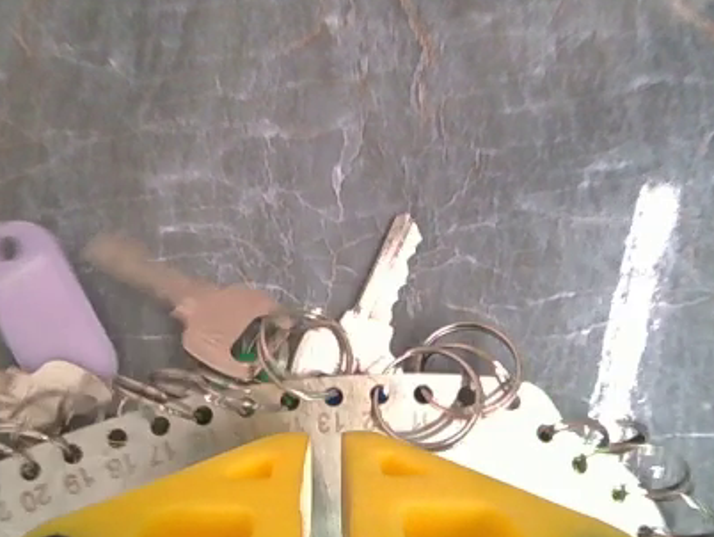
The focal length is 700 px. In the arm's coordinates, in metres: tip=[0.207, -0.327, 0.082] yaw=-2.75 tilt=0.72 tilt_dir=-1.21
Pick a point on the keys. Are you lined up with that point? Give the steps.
Keys: pixel (222, 322)
Going straight down, the gripper lands at: (320, 437)
Error right in the picture ≈ -0.024 m
Error up in the picture ≈ 0.026 m
Picture right, in the arm's axes = (cos(yaw), sin(yaw)) = (cos(-2.75), sin(-2.75)) = (-0.924, -0.382)
Picture up, in the arm's axes = (-sin(yaw), cos(yaw)) = (0.382, -0.924)
Move = error right × picture right + error up × picture up = -0.024 × (-0.924, -0.382) + 0.026 × (0.382, -0.924) = (0.032, -0.015) m
New position = tip + move = (0.207, -0.327) + (0.032, -0.015) = (0.239, -0.342) m
Distance to move = √(0.032² + (-0.015)²) = 0.035 m
Lined up (within 0.02 m)? 0.035 ≥ 0.02, so no
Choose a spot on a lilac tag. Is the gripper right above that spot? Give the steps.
Lilac tag: pixel (41, 299)
Going straight down, the gripper lands at: (320, 437)
Error right in the picture ≈ -0.068 m
Error up in the picture ≈ 0.032 m
Picture right, in the arm's axes = (cos(yaw), sin(yaw)) = (cos(-2.75), sin(-2.75)) = (-0.924, -0.382)
Picture up, in the arm's axes = (-sin(yaw), cos(yaw)) = (0.382, -0.924)
Move = error right × picture right + error up × picture up = -0.068 × (-0.924, -0.382) + 0.032 × (0.382, -0.924) = (0.075, -0.004) m
New position = tip + move = (0.207, -0.327) + (0.075, -0.004) = (0.282, -0.331) m
Distance to move = √(0.075² + (-0.004)²) = 0.075 m
Lined up (within 0.02 m)? 0.075 ≥ 0.02, so no
